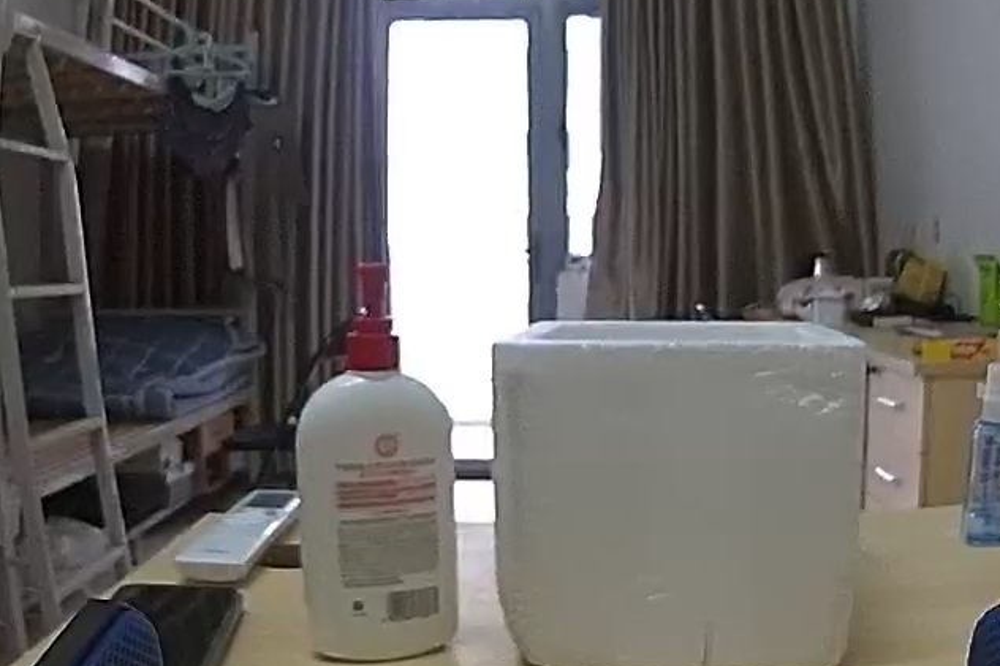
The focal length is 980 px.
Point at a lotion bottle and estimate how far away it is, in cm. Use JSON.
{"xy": [375, 435], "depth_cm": 45.7}
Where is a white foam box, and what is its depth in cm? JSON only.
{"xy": [674, 472], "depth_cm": 43.8}
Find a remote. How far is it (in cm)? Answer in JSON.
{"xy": [242, 535], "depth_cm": 61.5}
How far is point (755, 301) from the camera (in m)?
3.867
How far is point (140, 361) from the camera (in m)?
3.195
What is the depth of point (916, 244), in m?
3.355
